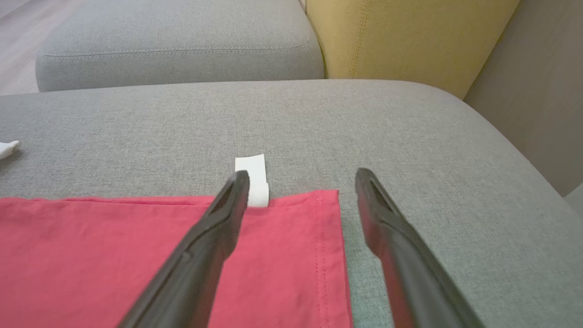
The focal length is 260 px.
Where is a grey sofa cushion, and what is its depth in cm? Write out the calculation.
Position in the image: (197, 19)
Edge pixels: (69, 18), (300, 7)
Size in pixels = √((300 - 69)² + (18 - 7)²) = 231 px
Real size ≈ 49.0 cm
Distance from the camera = focal length × real size / size in pixels = 260 × 49.0 / 231 = 55.2 cm
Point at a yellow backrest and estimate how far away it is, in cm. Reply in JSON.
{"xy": [413, 2], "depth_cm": 41.3}
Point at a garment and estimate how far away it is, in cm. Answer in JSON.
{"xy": [61, 259], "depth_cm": 15.6}
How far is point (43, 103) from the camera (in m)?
0.284
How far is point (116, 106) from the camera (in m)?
0.282
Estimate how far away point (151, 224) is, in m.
0.177
